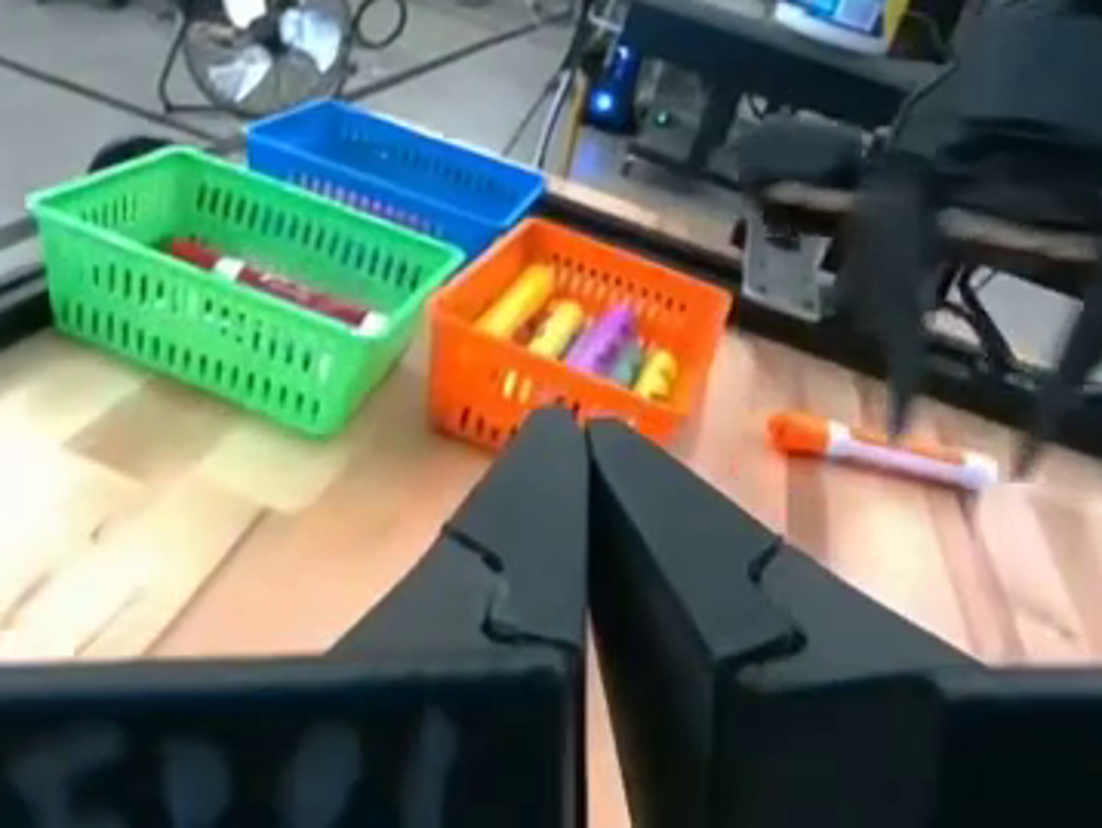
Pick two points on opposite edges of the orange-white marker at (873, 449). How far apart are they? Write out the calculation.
Actual size ~ 12.1 cm
Edges: (767, 430), (997, 472)
Apparent size = sqrt((997 - 767)**2 + (472 - 430)**2) = 234 px
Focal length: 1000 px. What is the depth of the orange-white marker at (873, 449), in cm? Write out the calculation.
Depth = focal length * actual size / apparent size = 1000 * 12.1 / 234 = 51.7 cm
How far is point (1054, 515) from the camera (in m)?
0.506
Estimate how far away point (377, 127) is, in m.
0.608
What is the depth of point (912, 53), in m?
0.923
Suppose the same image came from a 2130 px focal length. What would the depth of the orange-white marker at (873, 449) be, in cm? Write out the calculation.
Depth = focal length * actual size / apparent size = 2130 * 12.1 / 234 = 110.1 cm
